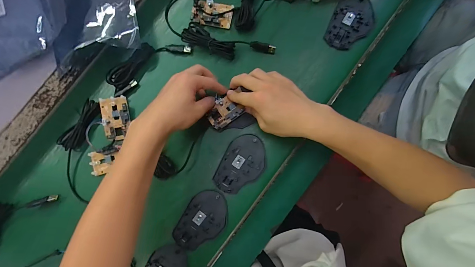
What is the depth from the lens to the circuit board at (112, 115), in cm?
40.0
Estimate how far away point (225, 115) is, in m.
0.396
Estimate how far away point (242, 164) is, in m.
0.393
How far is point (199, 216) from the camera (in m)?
0.380
